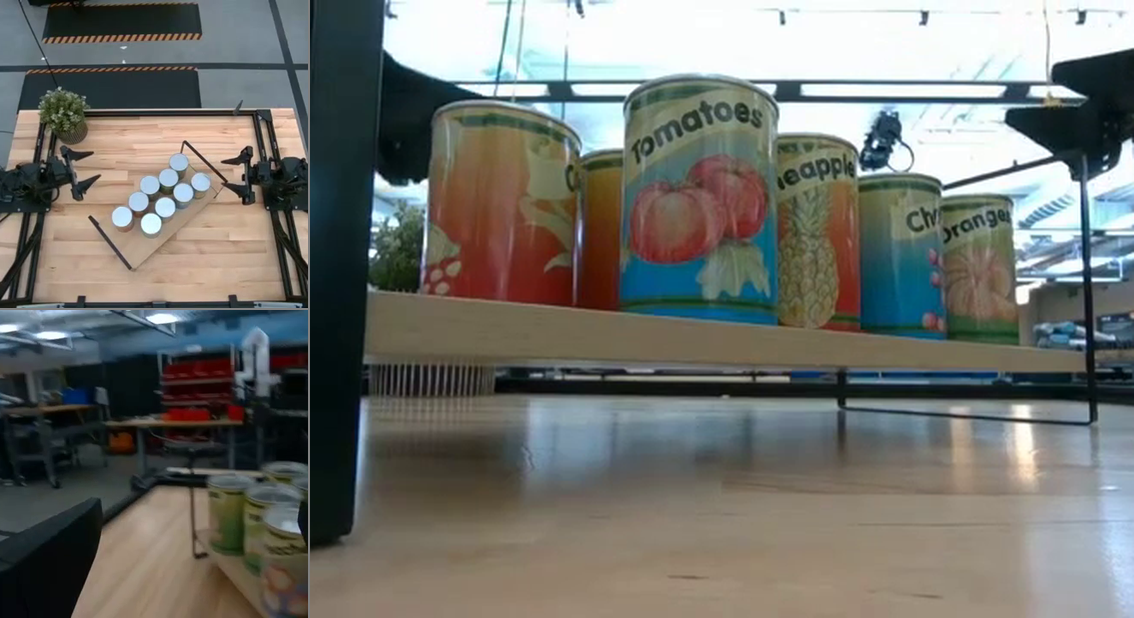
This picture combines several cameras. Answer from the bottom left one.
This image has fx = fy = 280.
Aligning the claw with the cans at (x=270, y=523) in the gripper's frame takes 7.1 cm to the right and 8.3 cm down.
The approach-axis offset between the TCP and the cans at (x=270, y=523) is 12.9 cm.
